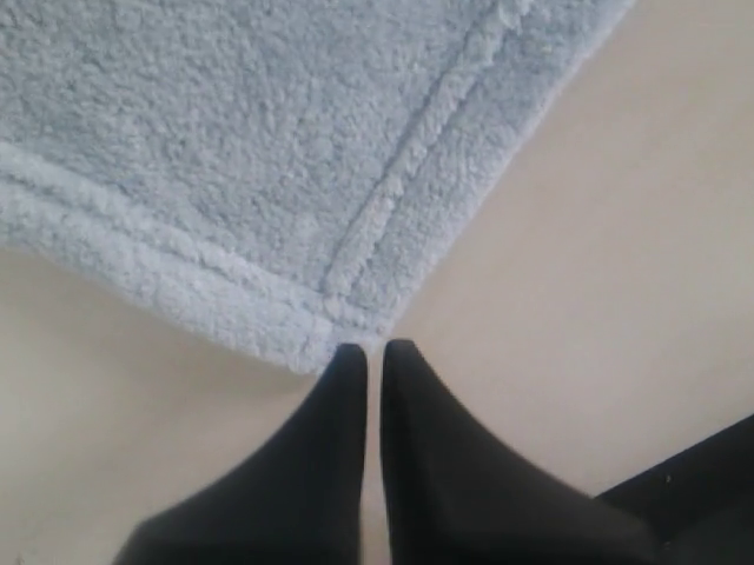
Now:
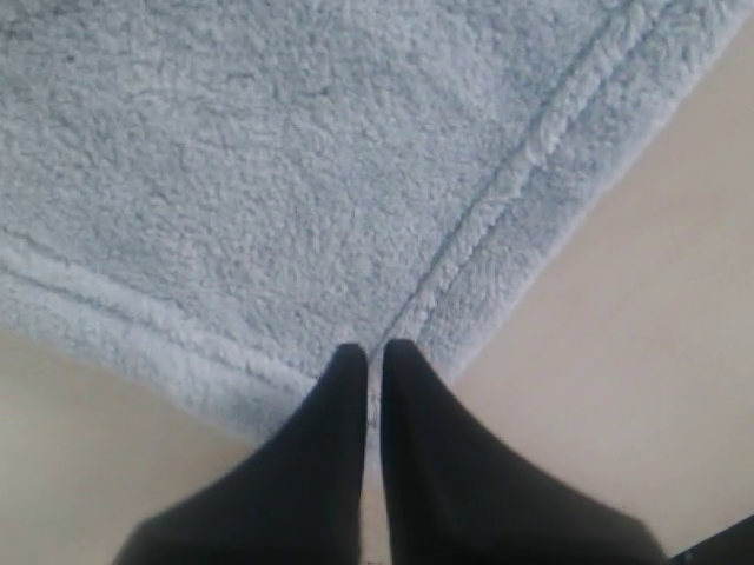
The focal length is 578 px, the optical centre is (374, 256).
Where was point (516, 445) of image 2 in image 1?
[490, 350]
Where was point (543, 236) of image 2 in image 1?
[517, 110]
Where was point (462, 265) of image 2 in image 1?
[430, 146]
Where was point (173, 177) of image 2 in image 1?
[106, 39]
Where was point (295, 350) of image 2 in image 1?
[253, 242]
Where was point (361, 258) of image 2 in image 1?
[320, 138]
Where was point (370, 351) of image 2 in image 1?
[334, 244]
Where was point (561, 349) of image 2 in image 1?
[537, 245]
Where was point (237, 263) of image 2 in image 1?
[184, 142]
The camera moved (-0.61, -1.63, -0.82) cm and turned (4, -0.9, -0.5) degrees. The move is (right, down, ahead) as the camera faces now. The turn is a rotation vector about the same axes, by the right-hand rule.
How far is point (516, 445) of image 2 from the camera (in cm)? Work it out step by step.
Same point in image 1: (490, 350)
Lens distortion: small
Without the rotation = (490, 350) rotated by (-4, 0.9, 0.5) degrees = (500, 393)
Disparity in y = 393 - 445 = -52 px
Pixels from centre = 393 - 256 = 137 px
Depth = (focal length * move down - pixels from centre * move ahead) / disparity = (578 * (-1.63) - 137 * (-0.82)) / (-52) = (-942.14 - (-112.34)) / (-52) = -829.8 / (-52) = 16.0 cm
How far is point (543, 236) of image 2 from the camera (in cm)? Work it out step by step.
Same point in image 1: (517, 110)
Lens distortion: small
Without the rotation = (517, 110) rotated by (-4, 0.9, 0.5) degrees = (526, 153)
Disparity in y = 153 - 236 = -83 px
Pixels from centre = 153 - 256 = -103 px
Depth = (focal length * move down - pixels from centre * move ahead) / disparity = (578 * (-1.63) - (-103) * (-0.82)) / (-83) = (-942.14 - 84.46) / (-83) = -1026.6 / (-83) = 12.4 cm
